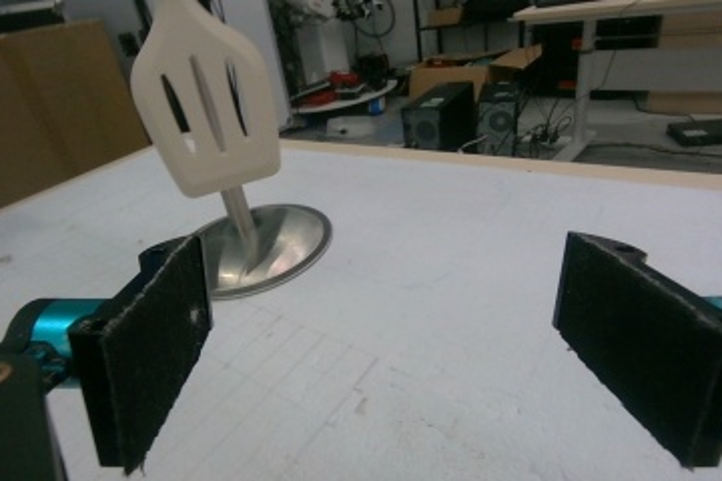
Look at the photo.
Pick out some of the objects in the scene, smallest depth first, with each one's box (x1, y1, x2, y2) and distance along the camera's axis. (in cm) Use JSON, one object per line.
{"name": "beige slotted spatula", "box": [130, 0, 331, 299], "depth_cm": 28.8}
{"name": "round metal stand", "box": [199, 198, 333, 301], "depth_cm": 36.3}
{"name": "black electronic device", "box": [477, 82, 519, 156], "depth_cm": 164.9}
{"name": "black electronic device", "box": [401, 82, 475, 150], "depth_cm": 169.3}
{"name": "cardboard box", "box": [409, 46, 542, 100], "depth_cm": 237.7}
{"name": "black electronic device", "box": [355, 54, 389, 90], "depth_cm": 318.0}

